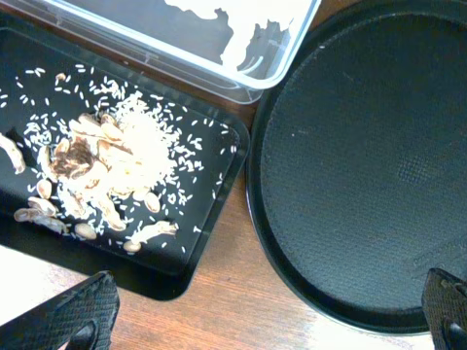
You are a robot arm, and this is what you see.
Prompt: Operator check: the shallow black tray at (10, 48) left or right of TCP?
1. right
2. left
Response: 2. left

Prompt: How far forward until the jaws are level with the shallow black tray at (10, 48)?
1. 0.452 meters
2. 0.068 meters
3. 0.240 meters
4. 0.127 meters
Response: 3. 0.240 meters

